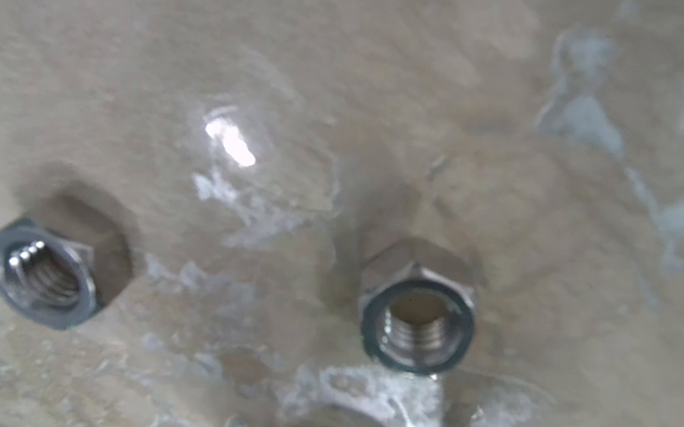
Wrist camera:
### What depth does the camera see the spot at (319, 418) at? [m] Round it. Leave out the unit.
0.08

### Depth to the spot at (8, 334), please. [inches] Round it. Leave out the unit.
3

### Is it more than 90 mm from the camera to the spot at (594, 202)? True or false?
False

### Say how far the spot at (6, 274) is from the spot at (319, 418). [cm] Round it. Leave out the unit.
6

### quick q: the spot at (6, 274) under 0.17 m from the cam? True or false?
True

